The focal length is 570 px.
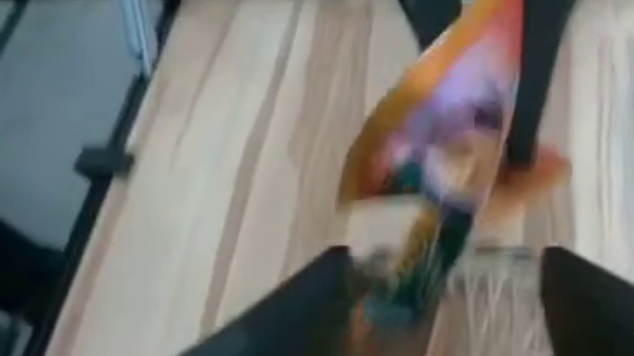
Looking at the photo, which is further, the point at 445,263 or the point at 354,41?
the point at 354,41

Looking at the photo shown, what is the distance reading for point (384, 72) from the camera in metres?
0.490

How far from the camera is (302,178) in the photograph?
472 millimetres

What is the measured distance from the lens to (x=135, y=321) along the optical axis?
46.7 centimetres

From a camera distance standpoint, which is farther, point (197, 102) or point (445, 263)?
point (197, 102)

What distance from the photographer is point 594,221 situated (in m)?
0.372

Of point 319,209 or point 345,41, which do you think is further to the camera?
point 345,41

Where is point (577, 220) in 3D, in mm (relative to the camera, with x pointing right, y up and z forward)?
(181, -29, 376)

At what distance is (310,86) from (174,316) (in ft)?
0.727

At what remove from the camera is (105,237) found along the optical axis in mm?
516

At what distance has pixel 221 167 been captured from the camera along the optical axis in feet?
1.661

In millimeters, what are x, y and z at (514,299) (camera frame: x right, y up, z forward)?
(132, -81, 366)

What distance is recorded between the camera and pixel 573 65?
42.8 cm

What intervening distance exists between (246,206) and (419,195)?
38.4 centimetres

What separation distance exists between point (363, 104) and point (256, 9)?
175mm

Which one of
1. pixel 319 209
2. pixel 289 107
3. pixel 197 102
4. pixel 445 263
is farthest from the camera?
pixel 197 102

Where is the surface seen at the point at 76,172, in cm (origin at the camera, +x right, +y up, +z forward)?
(-22.2, 0.5, 56.3)

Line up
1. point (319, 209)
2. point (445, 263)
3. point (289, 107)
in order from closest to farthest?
point (445, 263) → point (319, 209) → point (289, 107)

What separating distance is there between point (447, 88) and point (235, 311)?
36.8 centimetres

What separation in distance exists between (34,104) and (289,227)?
5.652 feet

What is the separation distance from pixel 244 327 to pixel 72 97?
60.2 cm

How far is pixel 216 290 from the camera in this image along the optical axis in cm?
45.4

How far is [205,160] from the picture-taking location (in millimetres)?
515
